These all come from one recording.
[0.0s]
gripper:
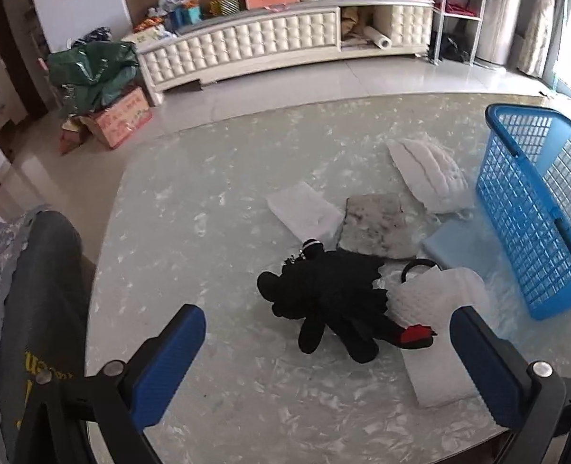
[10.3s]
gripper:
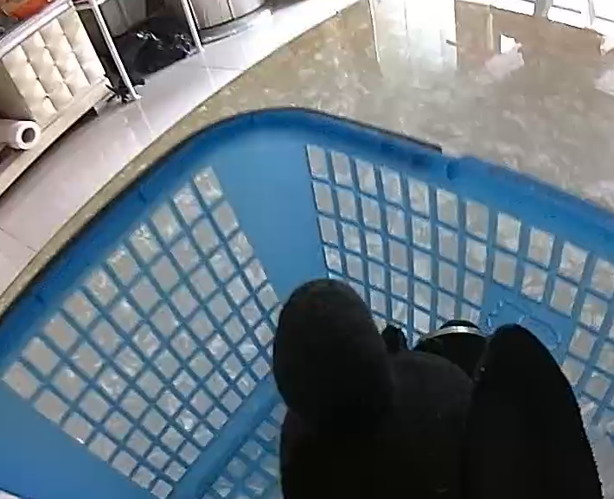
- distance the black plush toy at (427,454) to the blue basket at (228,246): 14.3 cm
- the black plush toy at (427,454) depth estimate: 8.4 cm
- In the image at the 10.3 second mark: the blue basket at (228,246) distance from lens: 21.2 cm
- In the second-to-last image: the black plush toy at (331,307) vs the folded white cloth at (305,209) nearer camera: the black plush toy
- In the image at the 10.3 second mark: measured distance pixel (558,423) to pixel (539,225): 6.6 cm
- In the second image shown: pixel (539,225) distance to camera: 14.3 cm
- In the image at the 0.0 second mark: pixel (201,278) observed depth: 32.7 cm
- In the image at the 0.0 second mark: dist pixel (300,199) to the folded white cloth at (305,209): 1.9 cm
